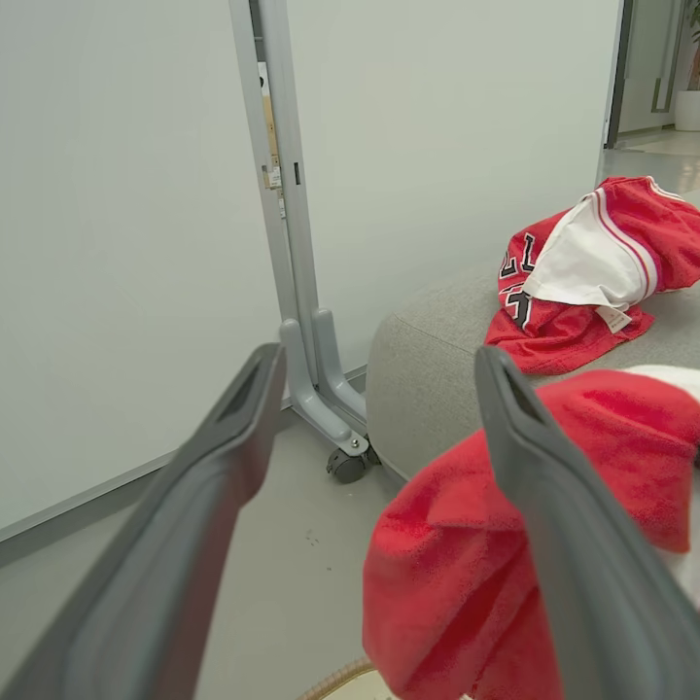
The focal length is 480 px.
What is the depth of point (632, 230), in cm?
47.2
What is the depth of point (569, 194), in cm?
127.2
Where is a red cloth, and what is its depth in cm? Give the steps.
Location: (553, 336)
Endpoints: (485, 340), (698, 212)
Size in the image = √((698 - 485)² + (340 - 212)²) = 249 px
Actual size ≈ 25.2 cm
Distance = focal length × actual size / size in the image = 480 × 25.2 / 249 = 48.6 cm
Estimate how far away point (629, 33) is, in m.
3.950
